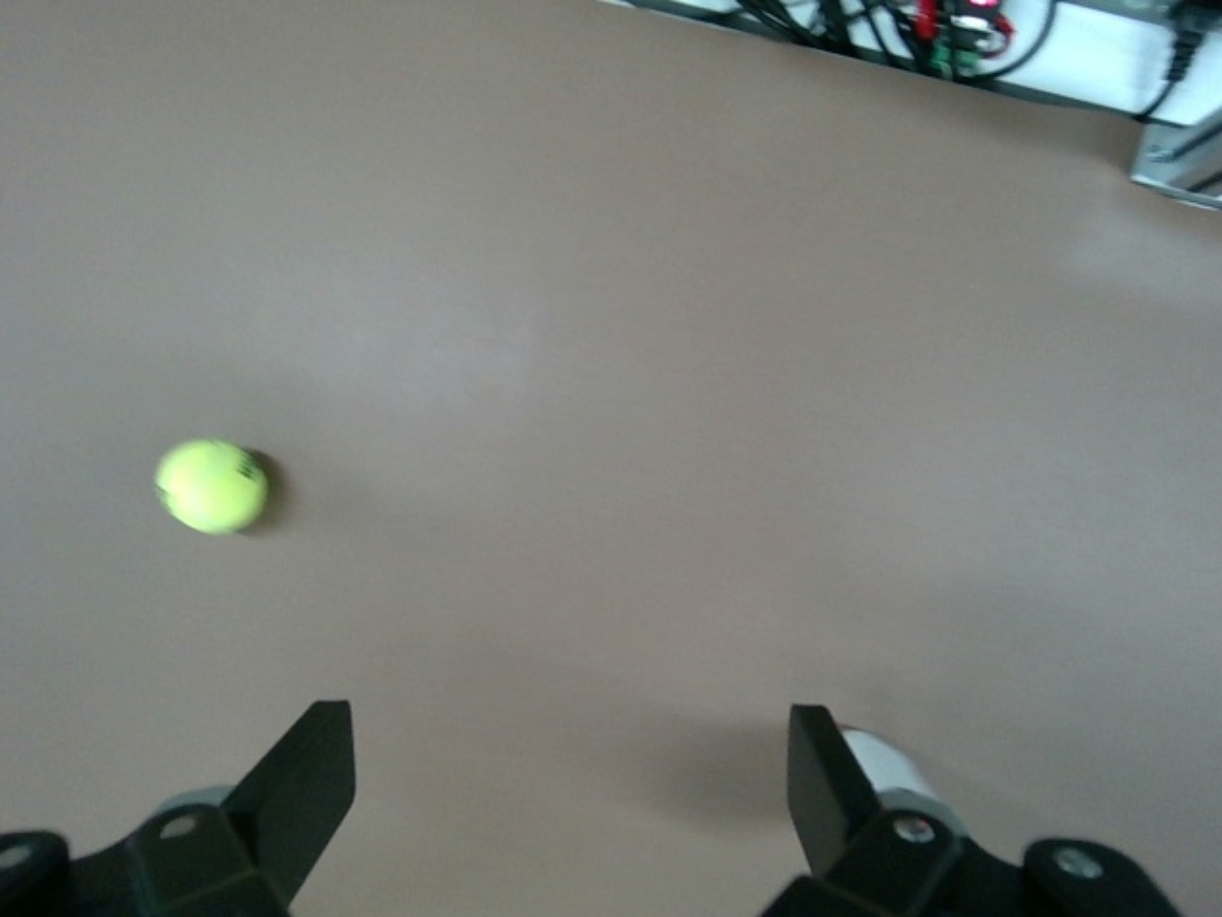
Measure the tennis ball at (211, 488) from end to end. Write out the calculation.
Physical size ≈ 6.8 cm
Edges: (211, 440), (211, 532)
Apparent size = 532 − 440 = 92 px
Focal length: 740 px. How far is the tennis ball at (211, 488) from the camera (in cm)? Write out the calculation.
Depth = focal length × physical size / apparent size = 740 × 6.8 / 92 = 54.7 cm
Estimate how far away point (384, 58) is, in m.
0.569
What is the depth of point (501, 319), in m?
0.563
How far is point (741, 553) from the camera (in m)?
0.547
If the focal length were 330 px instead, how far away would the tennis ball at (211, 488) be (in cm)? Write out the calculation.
Depth = focal length × physical size / apparent size = 330 × 6.8 / 92 = 24.4 cm
